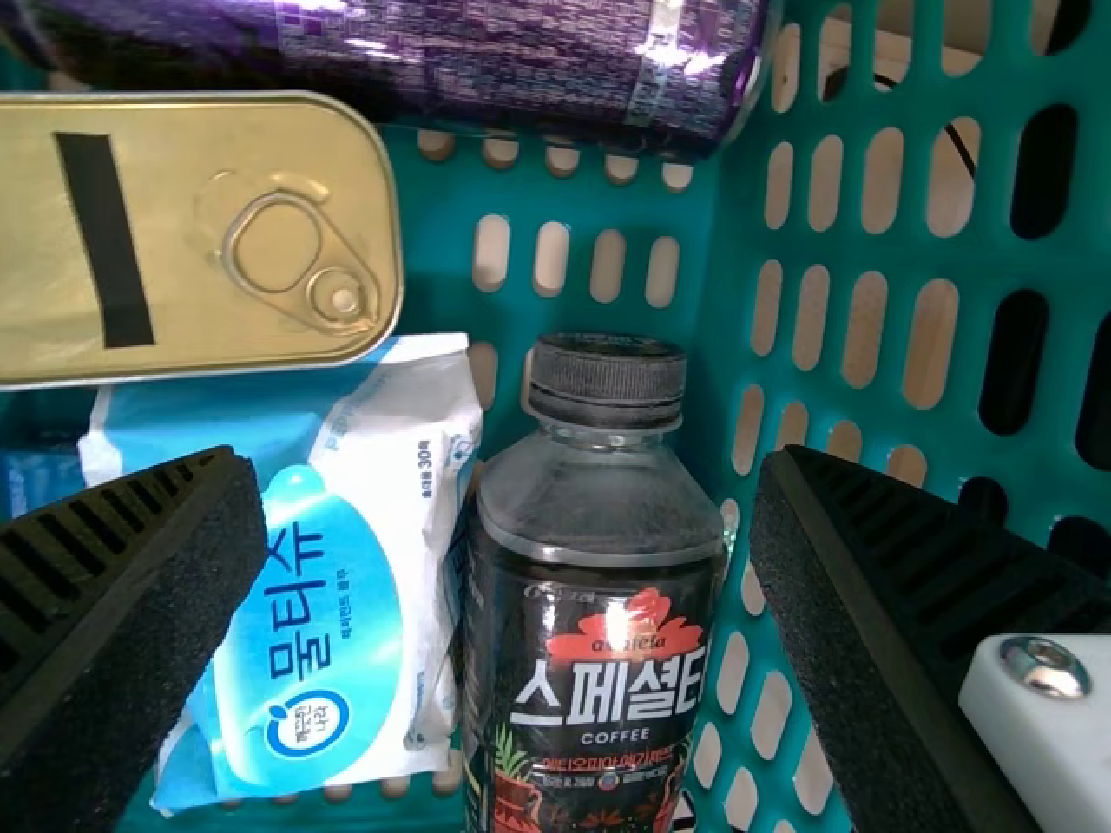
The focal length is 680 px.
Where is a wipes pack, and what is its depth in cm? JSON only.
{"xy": [325, 689], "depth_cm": 16.4}
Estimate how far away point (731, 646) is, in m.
0.195
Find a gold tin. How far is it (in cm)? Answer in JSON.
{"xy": [198, 233], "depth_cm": 14.1}
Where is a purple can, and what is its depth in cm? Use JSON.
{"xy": [634, 77], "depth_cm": 14.5}
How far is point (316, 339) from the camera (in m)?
0.150
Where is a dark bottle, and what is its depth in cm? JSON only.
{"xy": [596, 537], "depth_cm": 16.3}
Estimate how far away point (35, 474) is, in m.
0.171
